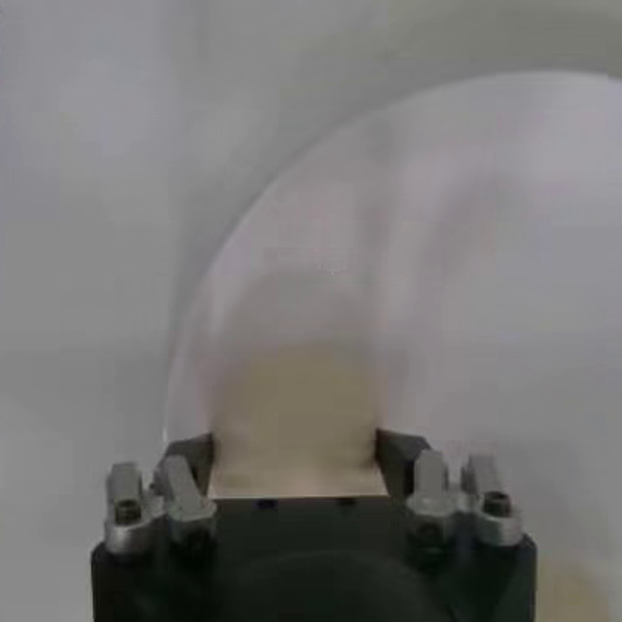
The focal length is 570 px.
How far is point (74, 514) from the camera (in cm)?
27.0
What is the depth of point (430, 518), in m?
0.148
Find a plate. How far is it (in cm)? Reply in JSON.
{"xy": [536, 292], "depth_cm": 25.0}
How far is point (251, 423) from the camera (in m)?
0.255
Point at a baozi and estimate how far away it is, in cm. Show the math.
Location: (296, 413)
Endpoints: (213, 424), (376, 418)
Span in the image = sqrt((376 - 213)^2 + (424 - 418)^2) = 163 px
Physical span ≈ 7.2 cm
Distance from the camera = focal length * physical span / span in the image = 570 * 7.2 / 163 = 25.2 cm
